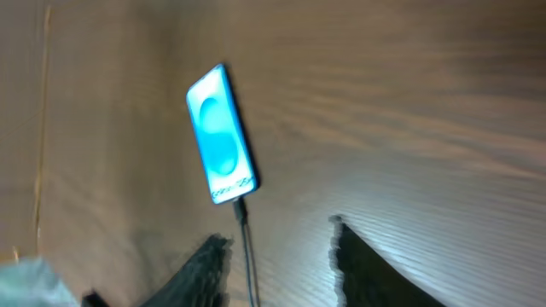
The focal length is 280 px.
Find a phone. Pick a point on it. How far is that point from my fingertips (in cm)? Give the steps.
Where the fingertips would meet: at (269, 253), depth ≈ 9.5 cm
Phone: at (232, 180), depth ≈ 32.2 cm
Ahead = object depth - fingertip depth = 32.2 - 9.5 = 22.7 cm
Right of the fingertips ≈ -4.4 cm
Down from the fingertips ≈ -0.2 cm
Distance = √(ahead² + right² + down²) = √(22.7² + (-4.4)² + (-0.2)²) = 23.1 cm
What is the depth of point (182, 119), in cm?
39.0
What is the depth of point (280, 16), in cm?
29.4
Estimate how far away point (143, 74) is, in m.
0.447
